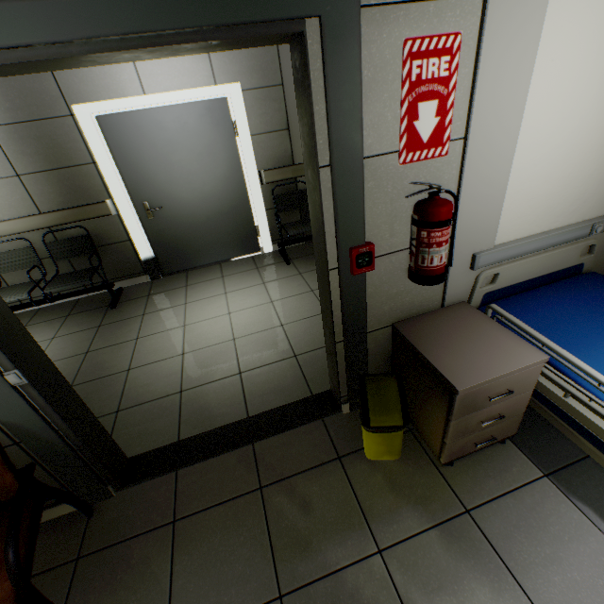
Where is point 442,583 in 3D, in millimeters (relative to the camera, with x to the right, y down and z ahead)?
(622, 1251, 1341)

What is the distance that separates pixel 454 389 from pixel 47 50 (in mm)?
1901

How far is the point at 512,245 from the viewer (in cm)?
178

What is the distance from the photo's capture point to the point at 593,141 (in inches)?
64.5

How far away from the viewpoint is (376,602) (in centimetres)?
132

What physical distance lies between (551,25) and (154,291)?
14.3 feet

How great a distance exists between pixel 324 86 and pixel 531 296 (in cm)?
177

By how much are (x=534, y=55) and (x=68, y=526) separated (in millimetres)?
3365

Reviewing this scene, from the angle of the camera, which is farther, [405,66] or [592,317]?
[592,317]

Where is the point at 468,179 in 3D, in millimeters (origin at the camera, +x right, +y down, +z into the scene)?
(829, -609, 1504)

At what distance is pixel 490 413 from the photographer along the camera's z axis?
5.11 ft

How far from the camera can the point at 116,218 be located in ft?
13.0

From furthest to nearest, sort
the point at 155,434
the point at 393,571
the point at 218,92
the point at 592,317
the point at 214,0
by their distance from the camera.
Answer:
the point at 218,92 → the point at 155,434 → the point at 592,317 → the point at 393,571 → the point at 214,0

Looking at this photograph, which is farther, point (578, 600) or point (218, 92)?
point (218, 92)

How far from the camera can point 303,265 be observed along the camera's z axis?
4215mm

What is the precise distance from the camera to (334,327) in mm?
1747

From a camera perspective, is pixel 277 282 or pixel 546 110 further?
pixel 277 282

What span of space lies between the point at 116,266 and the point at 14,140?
168cm

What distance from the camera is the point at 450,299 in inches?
74.3

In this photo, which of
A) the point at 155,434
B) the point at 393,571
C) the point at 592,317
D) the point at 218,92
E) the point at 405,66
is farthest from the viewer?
the point at 218,92

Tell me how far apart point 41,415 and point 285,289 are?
2604mm

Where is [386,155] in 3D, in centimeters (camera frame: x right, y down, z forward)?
(38, -65, 134)

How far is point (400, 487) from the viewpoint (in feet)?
5.54
